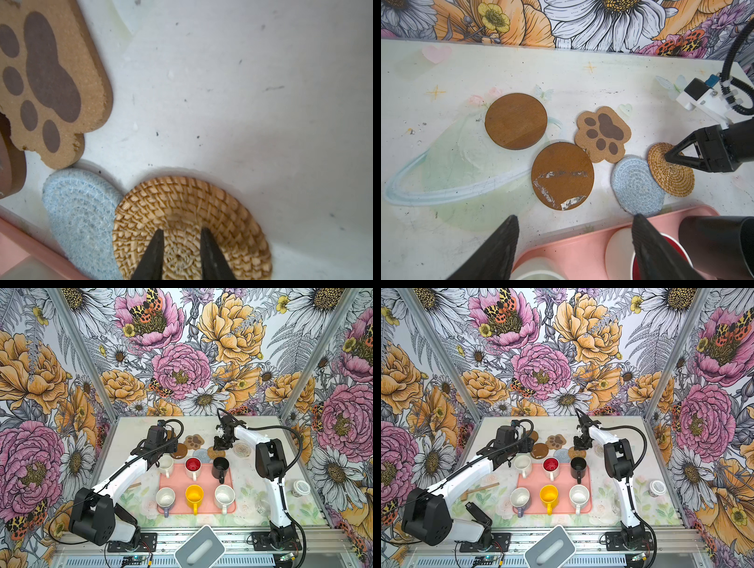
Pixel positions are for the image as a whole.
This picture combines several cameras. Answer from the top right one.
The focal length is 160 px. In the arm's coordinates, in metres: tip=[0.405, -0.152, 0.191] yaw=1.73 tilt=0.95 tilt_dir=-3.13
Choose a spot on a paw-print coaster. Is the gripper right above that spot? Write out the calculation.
Paw-print coaster: at (602, 134)
Going straight down, the gripper lands at: (553, 223)
Offset right in the image ≈ 0.093 m
Offset up in the image ≈ 0.150 m
Image right, in the arm's axes = (cos(yaw), sin(yaw)) = (cos(1.73), sin(1.73)) = (-0.159, 0.987)
Image up, in the arm's axes = (-sin(yaw), cos(yaw)) = (-0.987, -0.159)
Move = offset right × image right + offset up × image up = 0.093 × (-0.159, 0.987) + 0.150 × (-0.987, -0.159) = (-0.163, 0.068) m
Target = tip + move = (0.405, -0.152) + (-0.163, 0.068) = (0.242, -0.084) m
Length of the move = √((-0.163)² + 0.068²) = 0.177 m
Lined up (within 0.02 m)? 0.177 ≥ 0.02, so no
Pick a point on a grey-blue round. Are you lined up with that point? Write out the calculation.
Grey-blue round: at (637, 184)
Going straight down, the gripper lands at: (553, 223)
Offset right in the image ≈ 0.156 m
Offset up in the image ≈ 0.059 m
Image right, in the arm's axes = (cos(yaw), sin(yaw)) = (cos(1.73), sin(1.73)) = (-0.159, 0.987)
Image up, in the arm's axes = (-sin(yaw), cos(yaw)) = (-0.987, -0.159)
Move = offset right × image right + offset up × image up = 0.156 × (-0.159, 0.987) + 0.059 × (-0.987, -0.159) = (-0.083, 0.145) m
Target = tip + move = (0.405, -0.152) + (-0.083, 0.145) = (0.322, -0.007) m
Length of the move = √((-0.083)² + 0.145²) = 0.167 m
Lined up (within 0.02 m)? 0.167 ≥ 0.02, so no
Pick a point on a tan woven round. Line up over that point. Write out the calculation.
Tan woven round: at (673, 174)
Going straight down, the gripper lands at: (553, 223)
Offset right in the image ≈ 0.237 m
Offset up in the image ≈ 0.077 m
Image right, in the arm's axes = (cos(yaw), sin(yaw)) = (cos(1.73), sin(1.73)) = (-0.159, 0.987)
Image up, in the arm's axes = (-sin(yaw), cos(yaw)) = (-0.987, -0.159)
Move = offset right × image right + offset up × image up = 0.237 × (-0.159, 0.987) + 0.077 × (-0.987, -0.159) = (-0.114, 0.222) m
Target = tip + move = (0.405, -0.152) + (-0.114, 0.222) = (0.291, 0.070) m
Length of the move = √((-0.114)² + 0.222²) = 0.250 m
Already lined up (within 0.02 m)? 0.250 ≥ 0.02, so no
